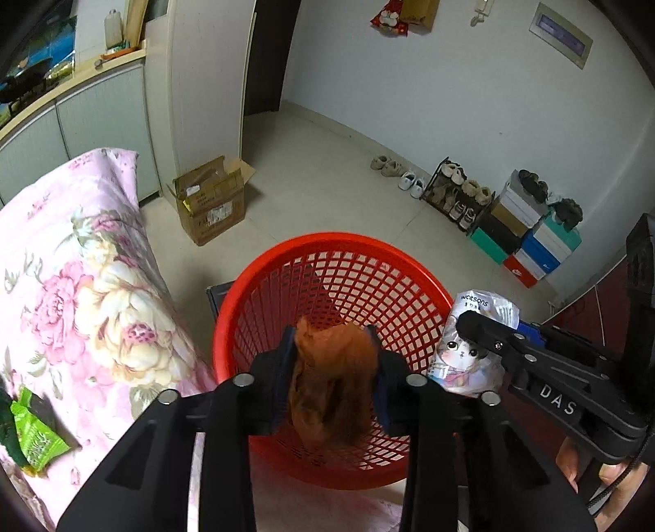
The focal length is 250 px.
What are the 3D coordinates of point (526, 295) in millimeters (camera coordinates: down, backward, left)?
(153, -1251, -1290)

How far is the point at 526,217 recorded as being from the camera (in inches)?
43.65

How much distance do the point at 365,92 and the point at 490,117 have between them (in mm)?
893

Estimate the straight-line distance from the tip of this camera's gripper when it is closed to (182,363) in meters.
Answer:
0.09

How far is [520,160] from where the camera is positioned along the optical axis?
3.605 feet

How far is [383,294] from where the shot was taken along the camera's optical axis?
259 mm

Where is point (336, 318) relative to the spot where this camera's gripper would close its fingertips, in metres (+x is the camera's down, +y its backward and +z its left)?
(0.024, -0.180, -0.013)

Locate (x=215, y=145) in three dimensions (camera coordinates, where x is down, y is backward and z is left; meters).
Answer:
(-0.509, -0.850, 0.447)

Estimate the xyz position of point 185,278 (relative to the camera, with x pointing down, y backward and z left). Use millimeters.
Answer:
(26, -857, 537)

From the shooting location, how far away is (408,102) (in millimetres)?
1352

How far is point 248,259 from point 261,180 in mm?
539

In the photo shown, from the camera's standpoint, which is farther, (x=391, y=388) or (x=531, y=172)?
(x=531, y=172)

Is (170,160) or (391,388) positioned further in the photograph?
(170,160)

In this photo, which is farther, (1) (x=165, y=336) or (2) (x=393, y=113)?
(2) (x=393, y=113)

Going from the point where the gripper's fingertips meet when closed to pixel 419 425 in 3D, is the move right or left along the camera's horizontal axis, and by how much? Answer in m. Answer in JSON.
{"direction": "right", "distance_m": 0.026}

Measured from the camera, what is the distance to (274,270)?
0.20 m

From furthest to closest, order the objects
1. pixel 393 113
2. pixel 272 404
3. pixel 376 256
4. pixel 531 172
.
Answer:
pixel 393 113 → pixel 531 172 → pixel 376 256 → pixel 272 404

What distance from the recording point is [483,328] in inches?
4.93

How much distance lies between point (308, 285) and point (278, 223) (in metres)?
0.92

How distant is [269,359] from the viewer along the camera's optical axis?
9.0 centimetres

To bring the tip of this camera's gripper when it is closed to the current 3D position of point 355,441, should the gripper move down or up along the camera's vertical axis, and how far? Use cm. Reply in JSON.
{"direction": "down", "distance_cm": 3.3}

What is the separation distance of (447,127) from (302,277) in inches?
64.47

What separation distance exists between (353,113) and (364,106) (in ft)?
0.38

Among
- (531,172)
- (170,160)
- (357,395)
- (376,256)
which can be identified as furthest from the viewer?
(531,172)

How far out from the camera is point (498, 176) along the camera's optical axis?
1267mm

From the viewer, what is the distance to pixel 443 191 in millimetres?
1403
